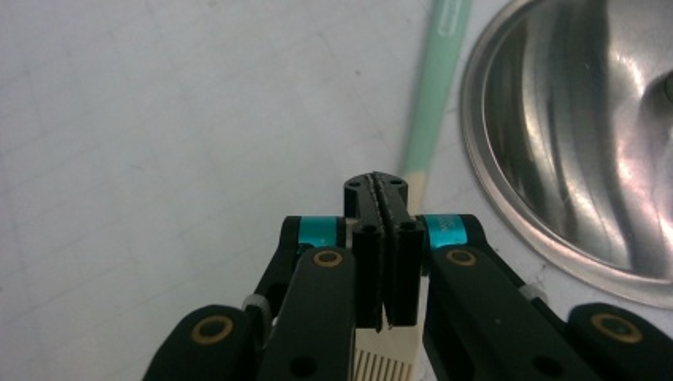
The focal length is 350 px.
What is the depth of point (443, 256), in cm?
6.7
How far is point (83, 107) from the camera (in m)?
0.17
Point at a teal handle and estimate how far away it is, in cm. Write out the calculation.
Location: (442, 18)
Edge pixels: (420, 83), (449, 89)
Apparent size = √((449 - 420)² + (89 - 83)²) = 30 px
Actual size ≈ 1.3 cm
Depth = focal length × actual size / apparent size = 350 × 1.3 / 30 = 15.2 cm
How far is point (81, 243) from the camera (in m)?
0.15
